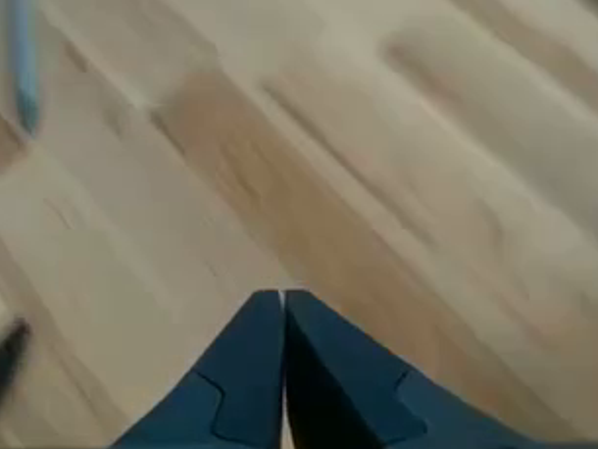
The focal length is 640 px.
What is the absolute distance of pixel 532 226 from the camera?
0.248 m

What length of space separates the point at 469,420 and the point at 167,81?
22.3 cm

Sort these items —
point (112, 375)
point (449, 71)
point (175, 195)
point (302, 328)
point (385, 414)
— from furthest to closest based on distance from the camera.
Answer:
point (449, 71) → point (175, 195) → point (112, 375) → point (302, 328) → point (385, 414)

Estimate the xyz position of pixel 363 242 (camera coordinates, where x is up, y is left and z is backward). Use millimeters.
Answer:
(-6, -23, -242)

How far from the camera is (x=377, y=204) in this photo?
0.812 feet

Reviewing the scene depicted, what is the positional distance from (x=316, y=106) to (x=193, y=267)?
8.3 centimetres

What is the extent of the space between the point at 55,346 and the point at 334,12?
179 millimetres

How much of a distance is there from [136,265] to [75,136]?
0.062m

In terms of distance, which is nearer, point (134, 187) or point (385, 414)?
point (385, 414)

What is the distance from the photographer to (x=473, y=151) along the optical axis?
0.844 feet

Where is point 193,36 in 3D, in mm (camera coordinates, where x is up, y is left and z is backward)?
(82, 46, -270)

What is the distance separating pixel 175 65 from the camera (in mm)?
264

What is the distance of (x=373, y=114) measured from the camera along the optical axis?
261mm

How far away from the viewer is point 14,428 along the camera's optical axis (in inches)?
8.33

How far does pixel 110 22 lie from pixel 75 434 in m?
0.172

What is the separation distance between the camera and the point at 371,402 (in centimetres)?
6.9

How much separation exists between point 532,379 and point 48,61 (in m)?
0.227

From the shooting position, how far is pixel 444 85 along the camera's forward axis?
0.267 metres

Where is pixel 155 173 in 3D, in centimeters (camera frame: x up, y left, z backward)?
(2.0, 5.7, -24.7)

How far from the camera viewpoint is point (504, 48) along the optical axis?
0.274 metres

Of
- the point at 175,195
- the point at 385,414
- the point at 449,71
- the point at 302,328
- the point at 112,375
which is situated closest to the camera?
the point at 385,414

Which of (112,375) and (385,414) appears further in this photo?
(112,375)
